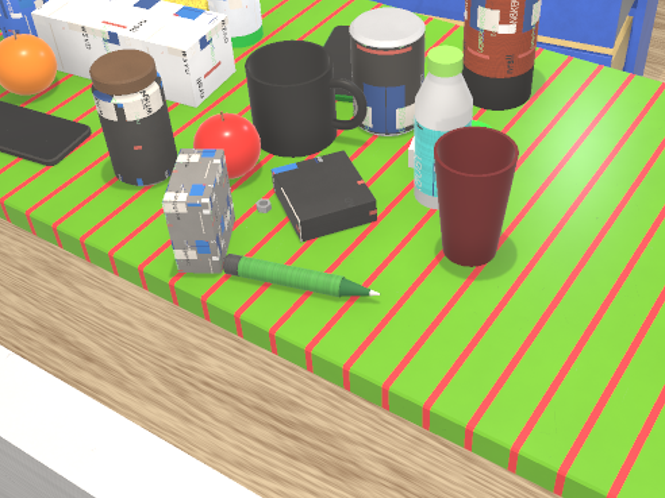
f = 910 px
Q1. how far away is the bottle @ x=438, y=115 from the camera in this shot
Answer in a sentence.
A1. It's about 30.7 in away.

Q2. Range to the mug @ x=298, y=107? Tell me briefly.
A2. 34.7 in from the camera.

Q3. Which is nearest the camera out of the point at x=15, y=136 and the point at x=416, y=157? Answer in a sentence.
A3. The point at x=416, y=157 sits closer.

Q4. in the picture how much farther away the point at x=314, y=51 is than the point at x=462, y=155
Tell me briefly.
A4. Estimated 6.0 in.

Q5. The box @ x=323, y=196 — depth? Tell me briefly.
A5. Approximately 32.8 in.

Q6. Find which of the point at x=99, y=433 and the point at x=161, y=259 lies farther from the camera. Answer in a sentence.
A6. The farther one is the point at x=161, y=259.

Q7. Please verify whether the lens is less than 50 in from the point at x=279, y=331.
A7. yes

